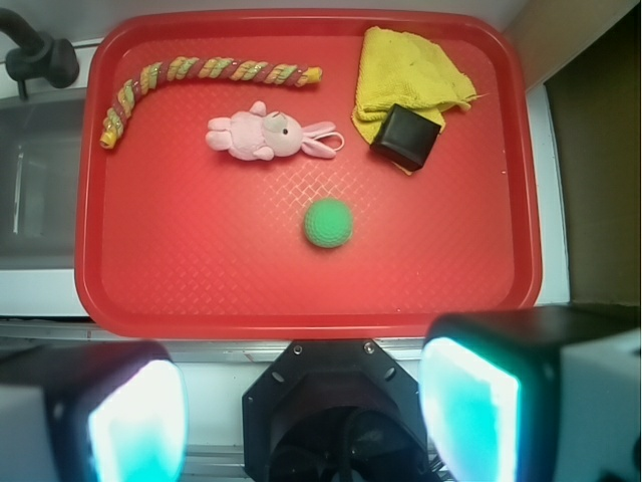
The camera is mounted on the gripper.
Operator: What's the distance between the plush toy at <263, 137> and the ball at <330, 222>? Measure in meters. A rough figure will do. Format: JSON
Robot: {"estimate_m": 0.09}
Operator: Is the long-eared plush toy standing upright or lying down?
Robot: The plush toy is lying down.
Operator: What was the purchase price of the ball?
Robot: The photo cannot show that.
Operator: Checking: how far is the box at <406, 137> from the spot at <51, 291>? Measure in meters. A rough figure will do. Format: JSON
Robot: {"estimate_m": 0.35}
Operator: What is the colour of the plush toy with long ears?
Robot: Pink
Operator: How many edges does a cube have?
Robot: Twelve edges
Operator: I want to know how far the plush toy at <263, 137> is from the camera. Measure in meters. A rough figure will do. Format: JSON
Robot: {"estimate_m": 0.27}
